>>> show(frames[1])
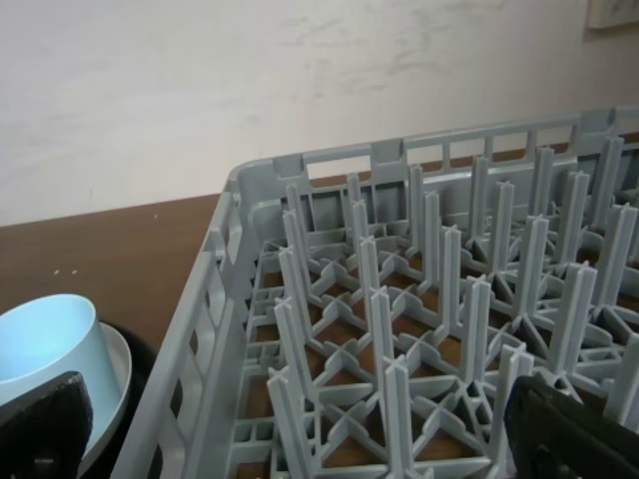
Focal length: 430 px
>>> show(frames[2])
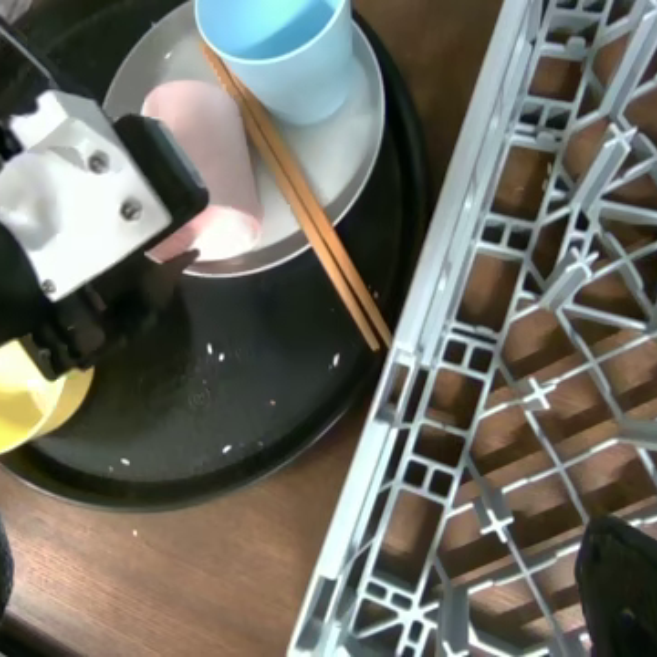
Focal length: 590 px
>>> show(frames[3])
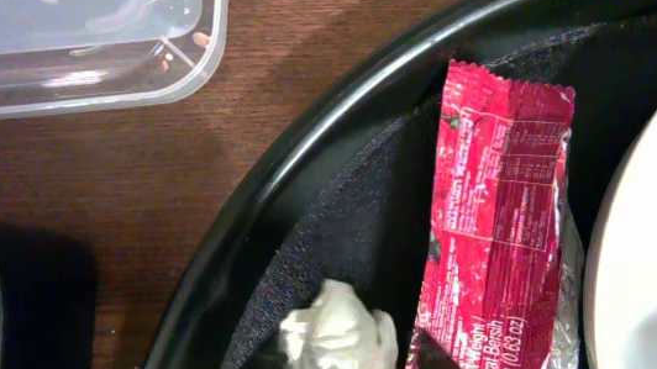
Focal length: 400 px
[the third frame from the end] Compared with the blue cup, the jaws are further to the right in the image.
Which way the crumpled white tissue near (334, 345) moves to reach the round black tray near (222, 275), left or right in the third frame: left.
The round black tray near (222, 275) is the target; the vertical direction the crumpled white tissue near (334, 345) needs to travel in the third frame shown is up.
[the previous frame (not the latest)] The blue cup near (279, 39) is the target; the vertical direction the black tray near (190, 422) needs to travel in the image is up.
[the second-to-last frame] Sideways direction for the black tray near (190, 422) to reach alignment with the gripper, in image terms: right.
